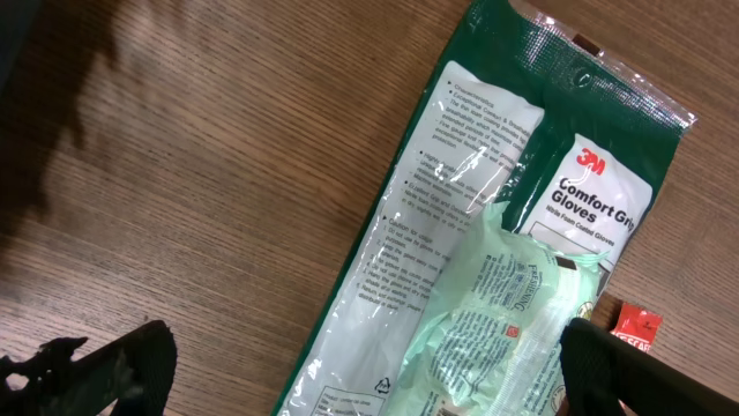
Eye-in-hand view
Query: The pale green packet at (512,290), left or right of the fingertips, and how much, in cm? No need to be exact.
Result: 6 centimetres right
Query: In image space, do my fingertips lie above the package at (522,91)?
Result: no
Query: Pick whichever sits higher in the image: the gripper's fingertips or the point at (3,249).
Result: the point at (3,249)
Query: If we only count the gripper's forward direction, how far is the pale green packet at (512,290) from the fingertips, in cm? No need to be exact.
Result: 5 centimetres
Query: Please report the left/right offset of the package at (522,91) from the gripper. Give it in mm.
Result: 73 millimetres right
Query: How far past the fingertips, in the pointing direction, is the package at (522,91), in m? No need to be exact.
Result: 0.12 metres
